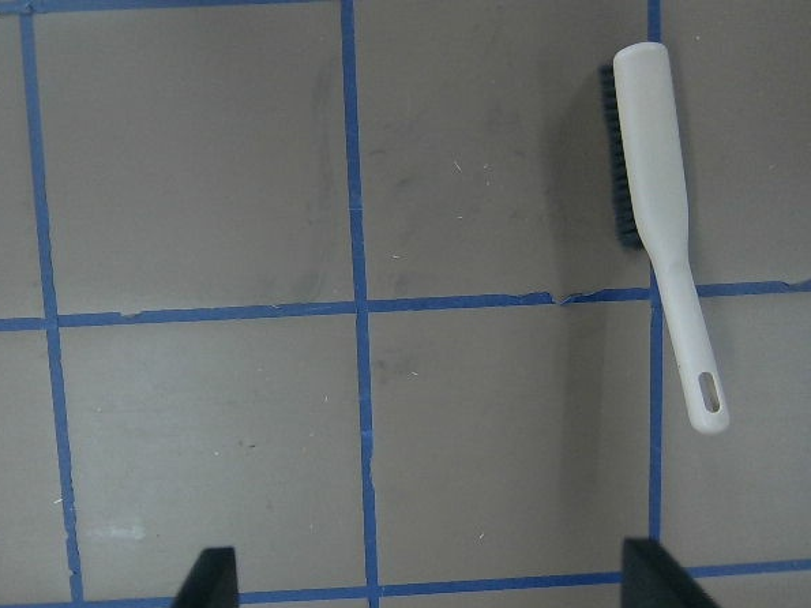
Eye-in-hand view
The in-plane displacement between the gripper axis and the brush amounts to 181 mm right and 110 mm up.
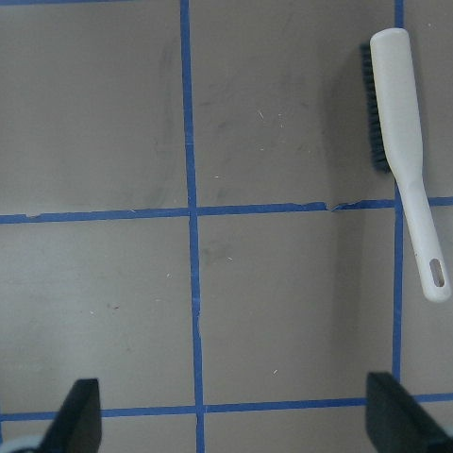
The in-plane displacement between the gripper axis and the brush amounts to 187 mm right and 125 mm up.
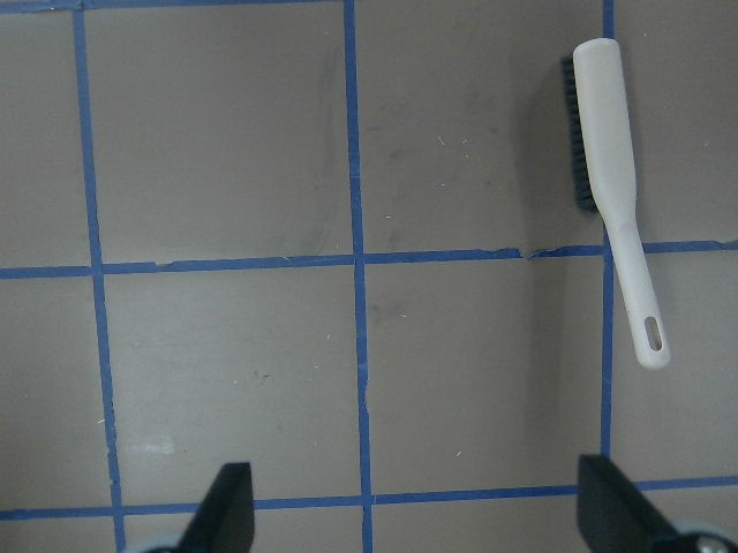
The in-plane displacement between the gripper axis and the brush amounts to 180 mm right and 120 mm up.
